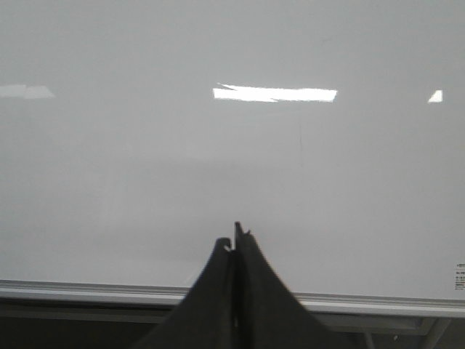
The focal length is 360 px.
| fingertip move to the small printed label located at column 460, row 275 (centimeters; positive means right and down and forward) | (23.5, 16.8, 21.6) |
